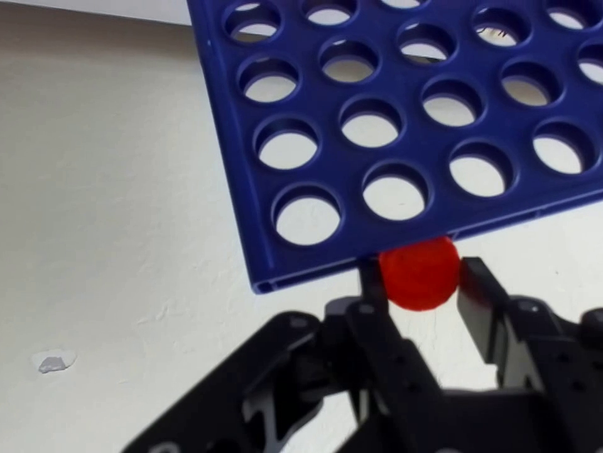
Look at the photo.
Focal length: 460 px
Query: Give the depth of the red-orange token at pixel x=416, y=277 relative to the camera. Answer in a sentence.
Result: Along the camera's viewing axis, the red-orange token at pixel x=416, y=277 is 152 mm out.
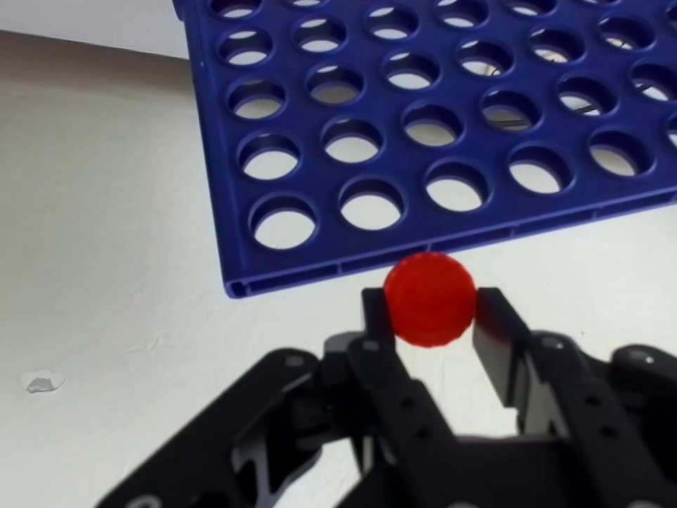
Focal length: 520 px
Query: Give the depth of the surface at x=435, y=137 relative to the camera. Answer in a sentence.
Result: Along the camera's viewing axis, the surface at x=435, y=137 is 227 mm out.
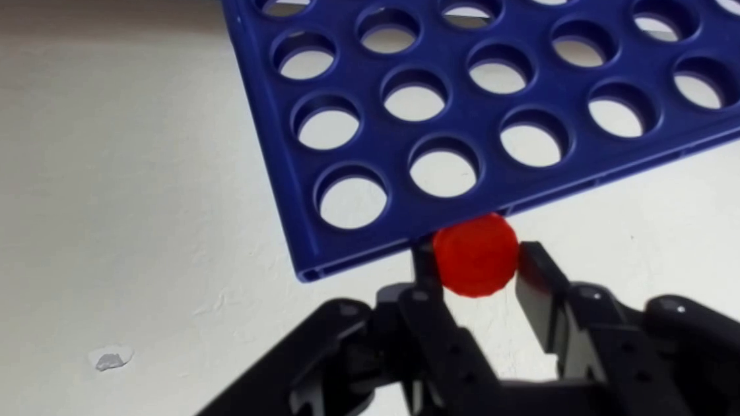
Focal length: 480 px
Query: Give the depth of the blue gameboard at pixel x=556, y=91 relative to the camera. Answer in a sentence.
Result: Along the camera's viewing axis, the blue gameboard at pixel x=556, y=91 is 177 mm out.
